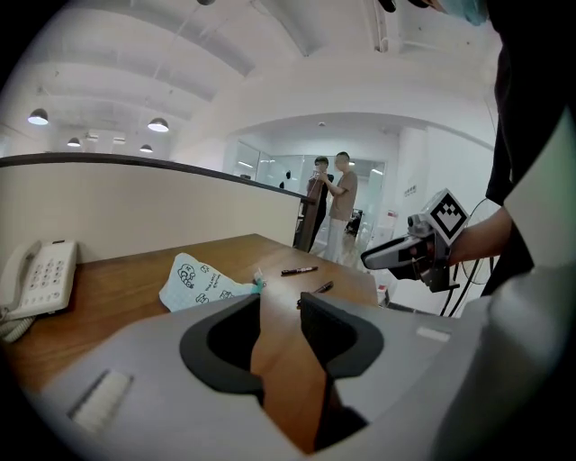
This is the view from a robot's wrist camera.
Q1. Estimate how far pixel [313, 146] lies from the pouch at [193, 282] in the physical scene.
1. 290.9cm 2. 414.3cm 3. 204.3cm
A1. 2

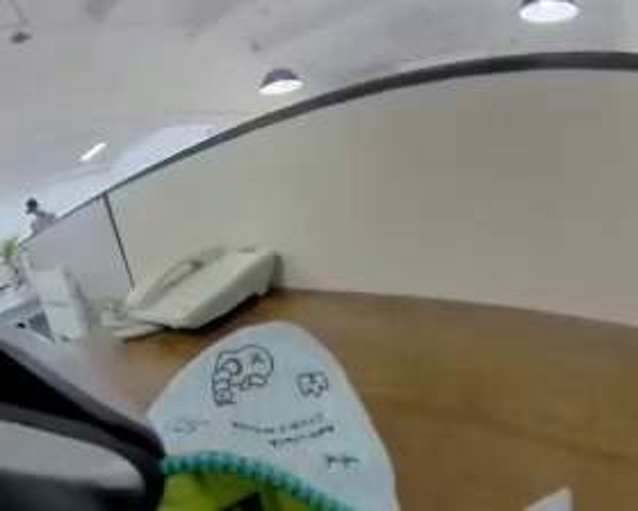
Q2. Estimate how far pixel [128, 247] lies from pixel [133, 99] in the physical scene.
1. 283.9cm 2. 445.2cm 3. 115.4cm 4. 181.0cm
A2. 2

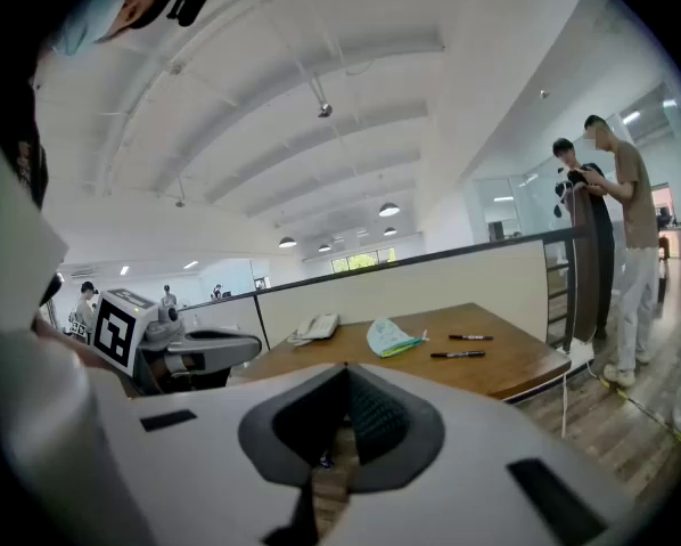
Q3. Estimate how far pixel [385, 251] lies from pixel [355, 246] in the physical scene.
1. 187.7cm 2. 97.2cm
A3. 2

